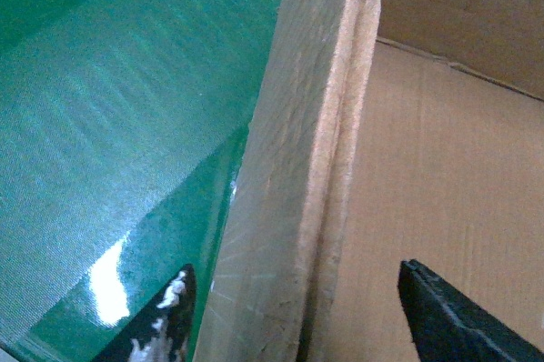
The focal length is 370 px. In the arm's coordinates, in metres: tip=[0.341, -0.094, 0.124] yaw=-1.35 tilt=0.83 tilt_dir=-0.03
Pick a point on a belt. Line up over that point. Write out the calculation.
Belt: pixel (106, 103)
Spot straight below the gripper: (301, 276)
Offset right in the image ≈ -0.088 m
Offset up in the image ≈ 0.134 m
Image right, in the arm's axes = (cos(yaw), sin(yaw)) = (cos(-1.35), sin(-1.35)) = (0.219, -0.976)
Image up, in the arm's axes = (-sin(yaw), cos(yaw)) = (0.976, 0.219)
Move = offset right · image right + offset up · image up = -0.088 · (0.219, -0.976) + 0.134 · (0.976, 0.219) = (0.112, 0.115) m
Target = tip + move = (0.341, -0.094) + (0.112, 0.115) = (0.453, 0.021) m
Distance to move = √(0.112² + 0.115²) = 0.161 m
Already lined up (within 0.02 m)? 0.161 ≥ 0.02, so no
